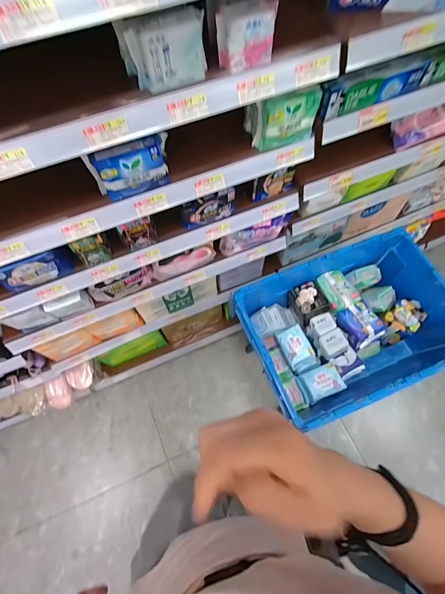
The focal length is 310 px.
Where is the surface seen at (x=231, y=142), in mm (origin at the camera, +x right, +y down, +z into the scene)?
(23, -387, 783)

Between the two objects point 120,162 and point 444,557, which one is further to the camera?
point 120,162

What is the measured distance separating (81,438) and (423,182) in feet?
5.864

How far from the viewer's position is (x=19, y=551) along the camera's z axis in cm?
136.2

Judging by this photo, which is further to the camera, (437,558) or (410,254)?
(410,254)

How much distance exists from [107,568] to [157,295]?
120.6 centimetres

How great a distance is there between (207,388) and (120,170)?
1.215 meters

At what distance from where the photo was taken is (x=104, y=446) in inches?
59.53

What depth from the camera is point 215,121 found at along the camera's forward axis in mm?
750

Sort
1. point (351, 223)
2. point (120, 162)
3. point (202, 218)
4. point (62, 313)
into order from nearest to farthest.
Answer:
point (120, 162), point (202, 218), point (62, 313), point (351, 223)

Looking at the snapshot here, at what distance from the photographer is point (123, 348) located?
1319 millimetres

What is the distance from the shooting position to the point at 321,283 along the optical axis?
1026 mm

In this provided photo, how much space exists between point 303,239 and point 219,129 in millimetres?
528

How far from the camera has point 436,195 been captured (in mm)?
1261

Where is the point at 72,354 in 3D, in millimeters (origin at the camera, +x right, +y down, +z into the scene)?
(-530, 204, 1117)

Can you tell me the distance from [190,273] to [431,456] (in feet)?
4.376

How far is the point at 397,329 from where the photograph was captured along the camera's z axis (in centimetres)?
100.0

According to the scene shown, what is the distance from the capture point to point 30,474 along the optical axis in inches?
59.95

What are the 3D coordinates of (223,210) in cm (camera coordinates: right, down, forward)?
(0.2, -21.1, 76.6)

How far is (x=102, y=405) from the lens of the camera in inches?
61.11

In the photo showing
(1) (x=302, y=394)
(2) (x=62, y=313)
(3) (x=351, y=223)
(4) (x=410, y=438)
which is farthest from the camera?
(4) (x=410, y=438)

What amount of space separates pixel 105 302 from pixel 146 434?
2.889 ft
